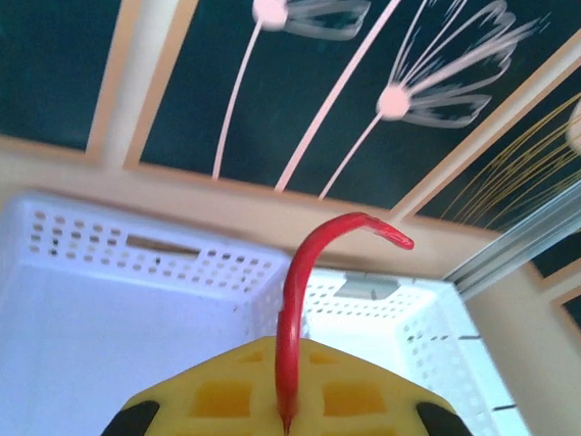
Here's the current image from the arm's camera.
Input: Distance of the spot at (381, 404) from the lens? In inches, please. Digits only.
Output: 2.6
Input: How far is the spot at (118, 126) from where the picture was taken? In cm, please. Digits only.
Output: 31.3
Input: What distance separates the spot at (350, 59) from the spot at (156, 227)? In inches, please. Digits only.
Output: 8.5
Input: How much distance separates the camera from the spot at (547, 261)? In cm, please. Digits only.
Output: 62.2
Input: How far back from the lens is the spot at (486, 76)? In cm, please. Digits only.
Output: 36.8
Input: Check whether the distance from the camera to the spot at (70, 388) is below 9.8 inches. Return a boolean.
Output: false
